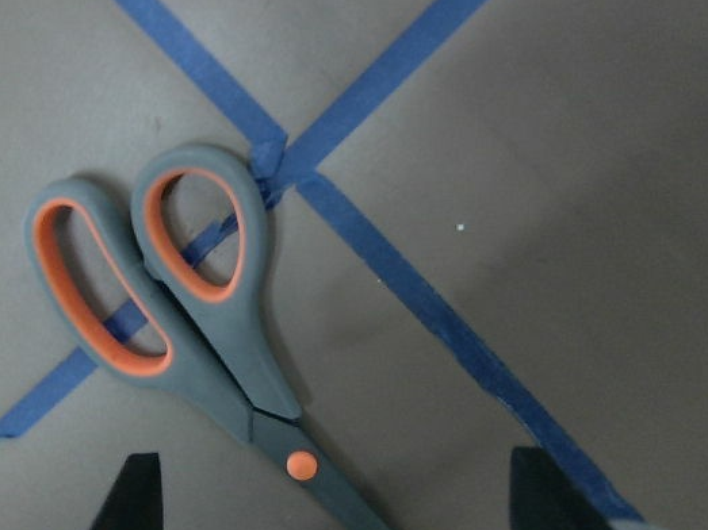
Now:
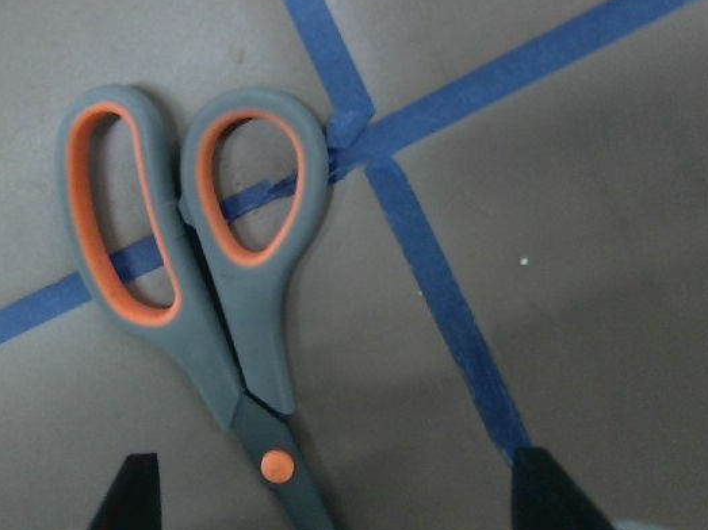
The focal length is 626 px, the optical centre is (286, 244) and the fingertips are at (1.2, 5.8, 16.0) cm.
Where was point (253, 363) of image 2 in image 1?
[251, 381]
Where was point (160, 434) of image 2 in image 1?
[194, 464]
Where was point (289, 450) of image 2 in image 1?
[308, 449]
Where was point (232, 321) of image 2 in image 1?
[221, 350]
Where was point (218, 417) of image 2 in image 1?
[236, 436]
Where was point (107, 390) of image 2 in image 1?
[137, 438]
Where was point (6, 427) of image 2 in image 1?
[62, 493]
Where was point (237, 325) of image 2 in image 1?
[227, 353]
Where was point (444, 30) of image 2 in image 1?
[325, 47]
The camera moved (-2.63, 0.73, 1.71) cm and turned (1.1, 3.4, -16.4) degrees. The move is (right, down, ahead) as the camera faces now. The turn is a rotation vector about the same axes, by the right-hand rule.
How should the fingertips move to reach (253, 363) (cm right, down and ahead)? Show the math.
Match in image 1: (251, 381)
Lens distortion: small
Corrected for the turn = (251, 381) rotated by (-1.1, -3.4, 16.4) degrees = (174, 374)
Shift in x = 174 - 253 = -79 px
Pixels from centre = 174 - 286 = -112 px
Depth = (focal length * move right - pixels from centre * move ahead) / shift = (626 * (-2.63) - (-112) * 1.71) / (-79) = (-1646.38 - (-191.52)) / (-79) = -1454.86 / (-79) = 18.4 cm
Right of the camera = (x - centre x) * depth / focal length = (253 - 286) * 18.4 / 626 = -1.0 cm
Down from the camera = (y - centre y) * depth / focal length = (363 - 244) * 18.4 / 626 = 3.5 cm
From the fingertips = (right, down, depth) - fingertips = (-1.0, 3.5, 18.4) - (1.2, 5.8, 16.0) = (-2.2, -2.3, 2.4) cm
Between the fingers? no
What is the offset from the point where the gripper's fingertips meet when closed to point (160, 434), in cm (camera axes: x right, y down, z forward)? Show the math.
Match in image 1: (194, 464)
Lens distortion: small
Corrected for the turn = (194, 464) rotated by (-1.1, -3.4, 16.4) degrees = (94, 439)
Shift in x = 94 - 160 = -66 px
Pixels from centre = 94 - 286 = -192 px
Depth = (focal length * move right - pixels from centre * move ahead) / shift = (626 * (-2.63) - (-192) * 1.71) / (-66) = (-1646.38 - (-328.32)) / (-66) = -1318.06 / (-66) = 20.0 cm
Right of the camera = (x - centre x) * depth / focal length = (160 - 286) * 20.0 / 626 = -4.0 cm
Down from the camera = (y - centre y) * depth / focal length = (434 - 244) * 20.0 / 626 = 6.1 cm
From the fingertips = (right, down, depth) - fingertips = (-4.0, 6.1, 20.0) - (1.2, 5.8, 16.0) = (-5.2, 0.3, 4.0) cm
Between the fingers? no
